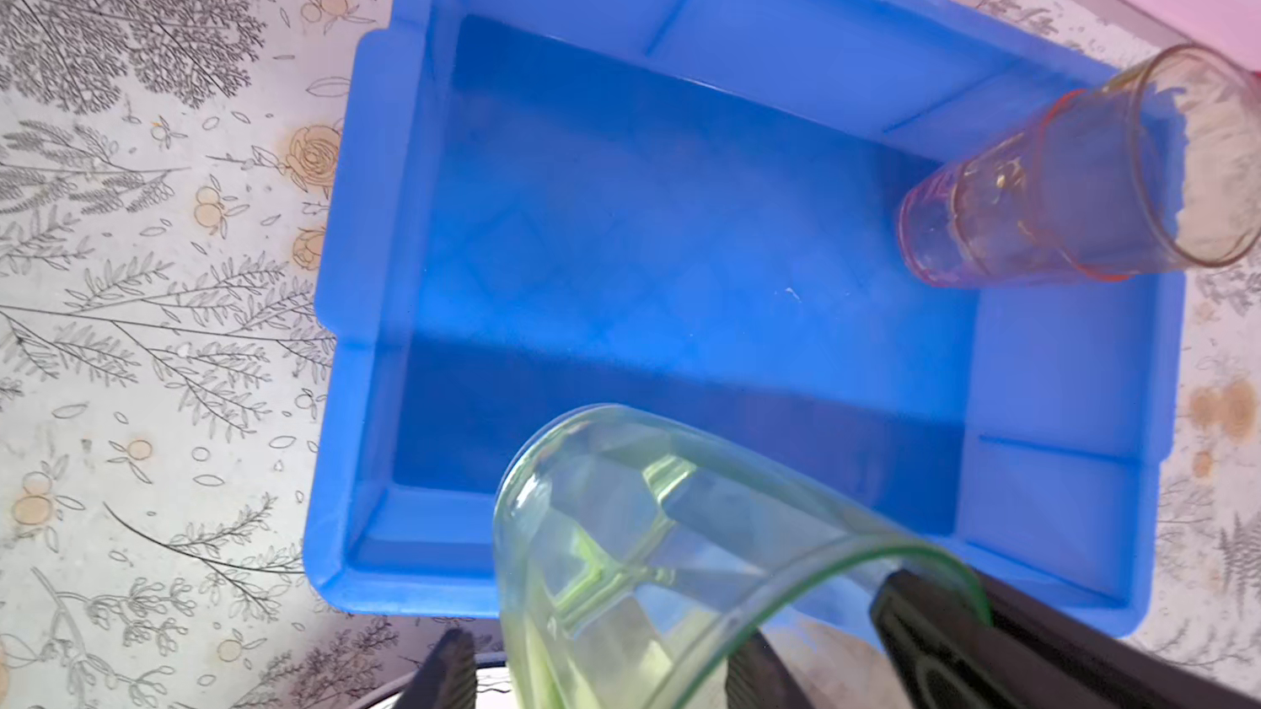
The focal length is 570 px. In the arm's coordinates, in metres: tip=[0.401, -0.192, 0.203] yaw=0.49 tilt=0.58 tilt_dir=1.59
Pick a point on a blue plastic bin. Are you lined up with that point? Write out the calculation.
Blue plastic bin: at (653, 108)
Where the gripper would land: (489, 468)
Offset right in the picture ≈ 0.084 m
Offset up in the picture ≈ 0.172 m
Picture right, in the arm's axes = (cos(yaw), sin(yaw)) = (cos(0.49), sin(0.49)) = (0.882, 0.471)
Picture up, in the arm's axes = (-sin(yaw), cos(yaw)) = (-0.471, 0.882)
Move = offset right · picture right + offset up · picture up = 0.084 · (0.882, 0.471) + 0.172 · (-0.471, 0.882) = (-0.007, 0.191) m
New position = tip + move = (0.401, -0.192) + (-0.007, 0.191) = (0.394, -0.001) m
Distance to move = √((-0.007)² + 0.191²) = 0.191 m
Lined up (within 0.02 m)? 0.191 ≥ 0.02, so no
